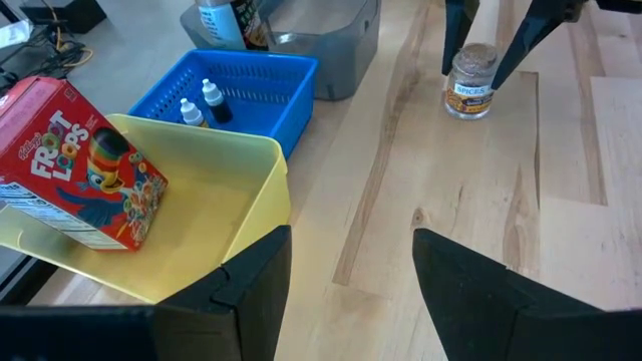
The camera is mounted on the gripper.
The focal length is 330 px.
Is the yellow tray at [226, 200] positioned less than 100 mm from the arm's fingertips? Yes or no?
Answer: No.
How would you describe where the small jar is, relative to the fingers, on all three gripper axes (mm)?
Answer: right 115 / up 33 / forward 194
left or right to line up w/ the red cereal box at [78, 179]?
Answer: left
